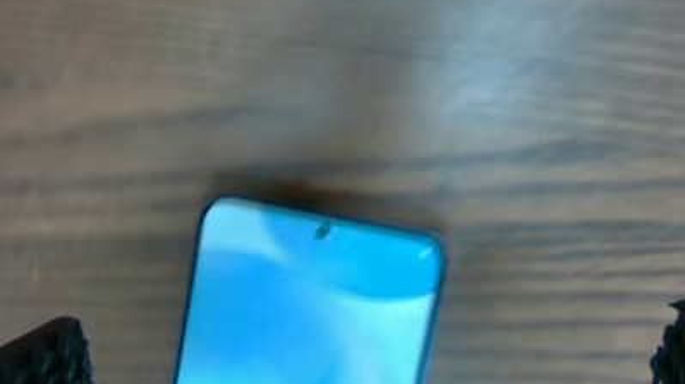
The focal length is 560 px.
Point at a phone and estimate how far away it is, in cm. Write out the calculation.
Position in the image: (313, 285)
Endpoints: (184, 325), (426, 366)
Size in the image = √((426 − 184)² + (366 − 325)²) = 245 px
Real size ≈ 7.4 cm
Distance from the camera = focal length × real size / size in the image = 560 × 7.4 / 245 = 16.9 cm
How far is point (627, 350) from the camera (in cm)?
17.4
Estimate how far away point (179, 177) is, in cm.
17.7
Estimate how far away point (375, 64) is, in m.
0.172
